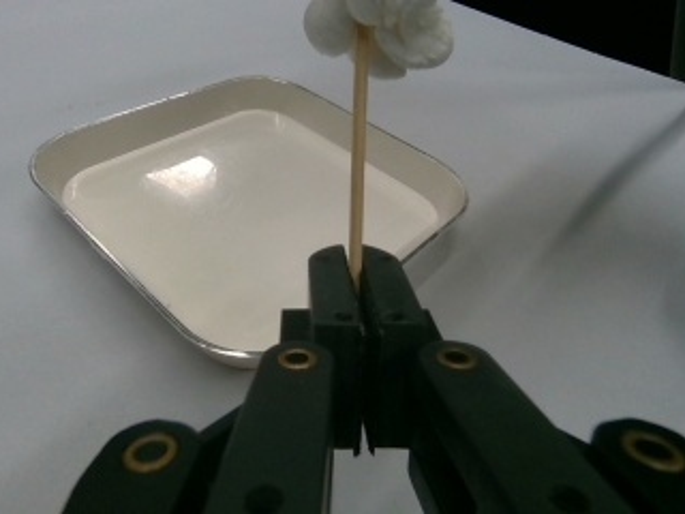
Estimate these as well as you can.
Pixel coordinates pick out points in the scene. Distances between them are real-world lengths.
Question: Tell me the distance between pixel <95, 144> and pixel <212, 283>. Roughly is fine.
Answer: 10 centimetres

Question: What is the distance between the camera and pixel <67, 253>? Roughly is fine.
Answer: 17 centimetres

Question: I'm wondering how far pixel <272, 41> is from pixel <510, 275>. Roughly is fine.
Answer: 26 centimetres

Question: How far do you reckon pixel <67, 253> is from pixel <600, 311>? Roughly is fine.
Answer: 22 centimetres

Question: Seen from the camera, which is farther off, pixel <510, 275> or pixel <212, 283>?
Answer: pixel <510, 275>

